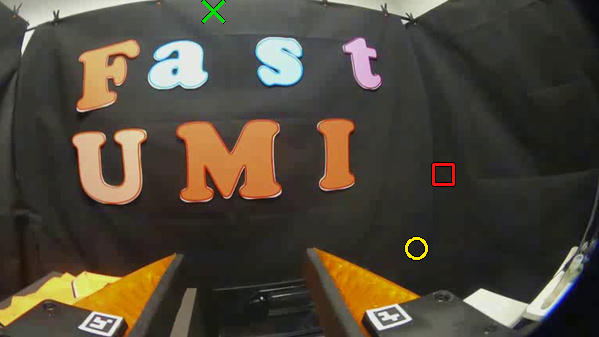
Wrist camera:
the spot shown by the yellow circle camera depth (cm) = 118.2
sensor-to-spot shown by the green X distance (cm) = 84.7
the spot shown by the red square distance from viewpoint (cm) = 114.9
